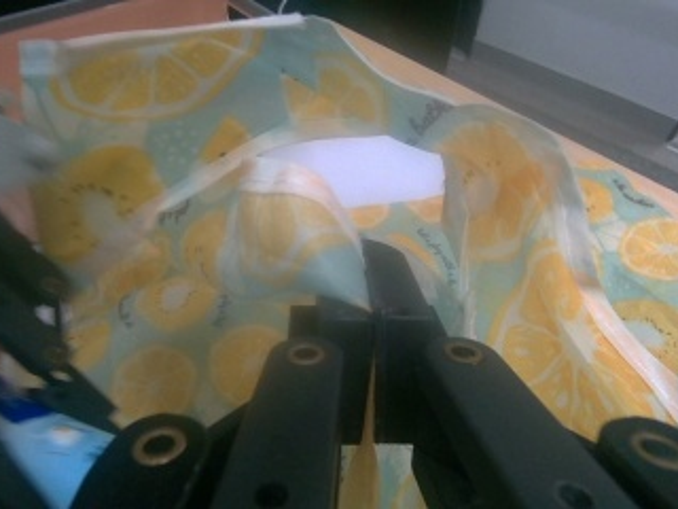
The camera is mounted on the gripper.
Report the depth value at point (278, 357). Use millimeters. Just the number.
70
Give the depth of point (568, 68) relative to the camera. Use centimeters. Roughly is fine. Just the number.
158
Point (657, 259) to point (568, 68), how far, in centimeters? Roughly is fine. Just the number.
155
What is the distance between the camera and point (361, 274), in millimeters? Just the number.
96
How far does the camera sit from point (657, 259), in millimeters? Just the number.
291
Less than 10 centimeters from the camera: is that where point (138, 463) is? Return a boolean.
True
